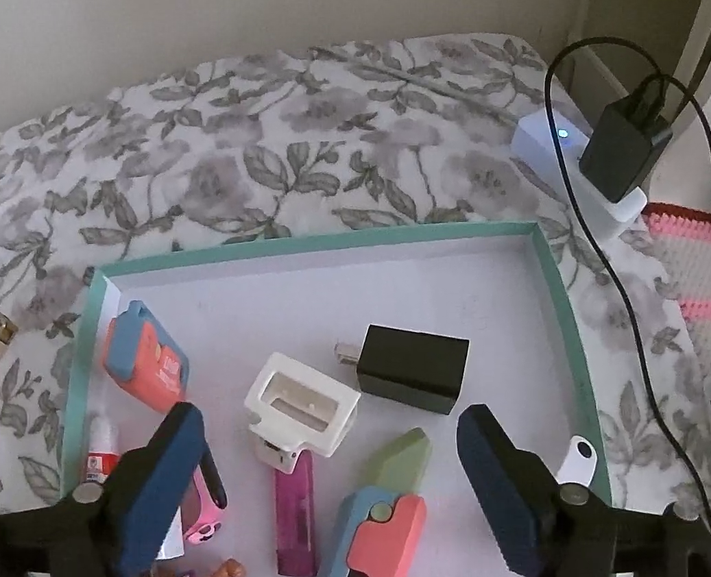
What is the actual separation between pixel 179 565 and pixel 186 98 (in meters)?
0.406

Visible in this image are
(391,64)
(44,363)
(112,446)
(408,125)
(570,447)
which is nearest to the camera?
(570,447)

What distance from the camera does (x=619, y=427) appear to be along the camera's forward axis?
211 millimetres

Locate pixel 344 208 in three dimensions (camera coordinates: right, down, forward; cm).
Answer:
(-0.7, -5.6, 29.5)

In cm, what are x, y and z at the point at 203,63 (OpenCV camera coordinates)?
(-18.2, -27.8, 44.1)

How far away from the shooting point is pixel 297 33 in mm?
431

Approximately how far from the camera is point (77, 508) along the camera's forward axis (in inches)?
2.35

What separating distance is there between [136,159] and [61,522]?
354 millimetres

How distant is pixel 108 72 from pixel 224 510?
51.3cm

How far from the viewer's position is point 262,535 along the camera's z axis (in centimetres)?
19.2

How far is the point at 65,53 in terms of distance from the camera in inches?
14.78

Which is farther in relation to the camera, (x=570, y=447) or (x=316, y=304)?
(x=316, y=304)

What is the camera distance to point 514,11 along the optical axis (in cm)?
41.9

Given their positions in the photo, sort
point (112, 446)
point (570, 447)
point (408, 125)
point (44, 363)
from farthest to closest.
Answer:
1. point (408, 125)
2. point (44, 363)
3. point (112, 446)
4. point (570, 447)

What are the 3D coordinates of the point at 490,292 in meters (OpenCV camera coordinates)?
(0.085, 0.003, 0.256)

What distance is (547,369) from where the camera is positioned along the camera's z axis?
0.756ft

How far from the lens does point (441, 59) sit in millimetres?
387

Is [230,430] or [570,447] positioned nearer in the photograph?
[570,447]

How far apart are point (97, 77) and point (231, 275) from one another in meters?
0.391

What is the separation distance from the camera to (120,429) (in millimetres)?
220

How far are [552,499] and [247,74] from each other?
0.438 meters

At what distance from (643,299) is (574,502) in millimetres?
249
